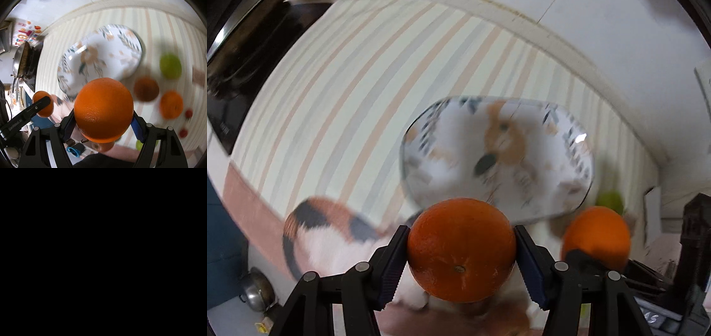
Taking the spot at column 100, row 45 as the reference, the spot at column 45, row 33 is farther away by 181 mm.
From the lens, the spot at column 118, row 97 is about 76 mm away.
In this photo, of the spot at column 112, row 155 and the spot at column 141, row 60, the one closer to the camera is the spot at column 141, row 60.
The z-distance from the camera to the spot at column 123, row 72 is 180 mm.
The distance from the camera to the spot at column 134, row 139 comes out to 176 mm.
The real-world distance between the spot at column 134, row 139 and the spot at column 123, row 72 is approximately 184 mm.
